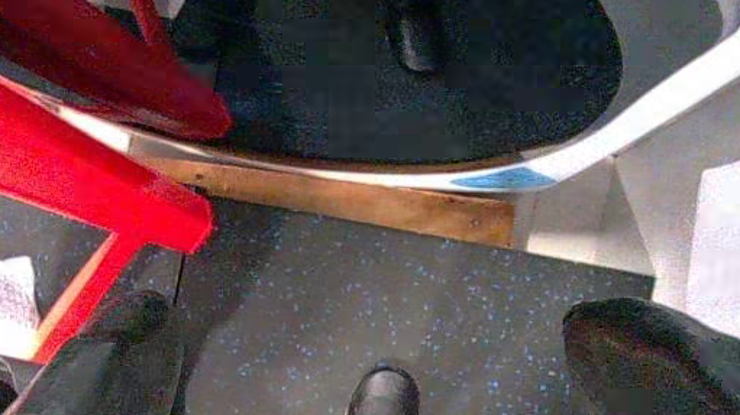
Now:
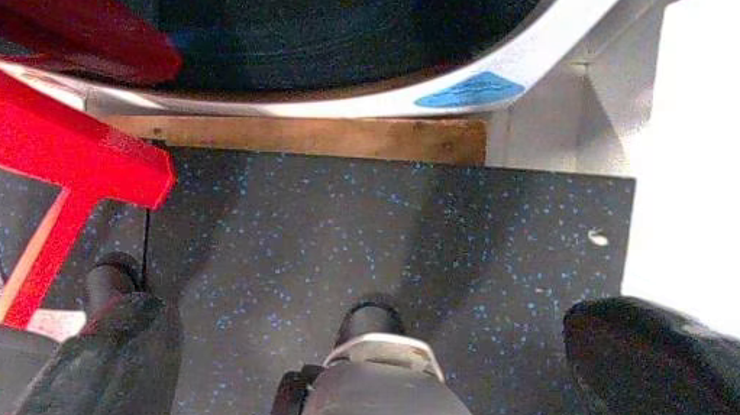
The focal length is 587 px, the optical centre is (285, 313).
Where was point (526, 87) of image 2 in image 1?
[557, 180]
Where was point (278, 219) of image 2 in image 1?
[308, 277]
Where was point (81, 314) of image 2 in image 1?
hidden
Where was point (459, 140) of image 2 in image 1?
[488, 219]
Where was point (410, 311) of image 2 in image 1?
[426, 380]
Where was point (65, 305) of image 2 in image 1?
hidden
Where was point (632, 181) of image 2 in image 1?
[651, 279]
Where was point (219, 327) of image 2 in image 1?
[240, 374]
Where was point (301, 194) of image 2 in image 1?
[333, 256]
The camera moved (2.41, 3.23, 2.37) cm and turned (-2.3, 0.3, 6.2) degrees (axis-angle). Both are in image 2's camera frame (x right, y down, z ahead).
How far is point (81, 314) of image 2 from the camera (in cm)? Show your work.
Match in image 1: hidden, so can't triangulate
Depth ≈ 67.5 cm
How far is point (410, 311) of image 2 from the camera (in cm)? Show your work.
Match in image 1: (426, 380)
Lens distortion: small
With the camera's turn undone = (426, 380) rotated by (2.3, -0.3, -6.2) degrees = (427, 341)
Shift in y = 341 - 311 = 30 px
Pixels from centre = 341 - 313 = 28 px
Depth = (focal length * move down - pixels from centre * move ahead) / shift = (587 * 3.23 - 28 * 2.37) / 30 = (1896.01 - 66.36) / 30 = 1829.65 / 30 = 61.0 cm
